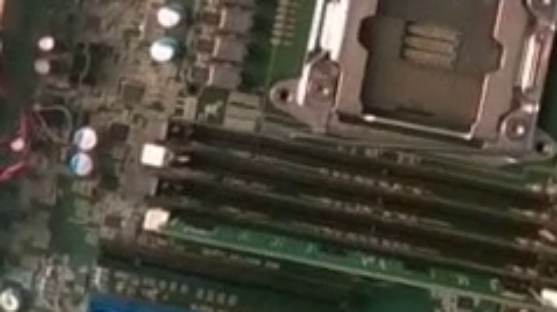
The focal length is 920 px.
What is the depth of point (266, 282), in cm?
32.3
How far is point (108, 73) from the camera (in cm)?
33.5
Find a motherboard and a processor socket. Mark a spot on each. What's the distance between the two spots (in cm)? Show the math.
Motherboard: at (378, 57), depth ≈ 32.8 cm
Processor socket: at (434, 33), depth ≈ 32.8 cm
Gap in the image plane ≈ 2.2 cm
Depth gap = 32.8 − 32.8 = 0.0 cm
Straight-line distance = √(gap in the image plane² + depth gap²) = √(2.2² + 0.0²) = 2.2 cm
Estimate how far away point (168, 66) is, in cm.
33.4
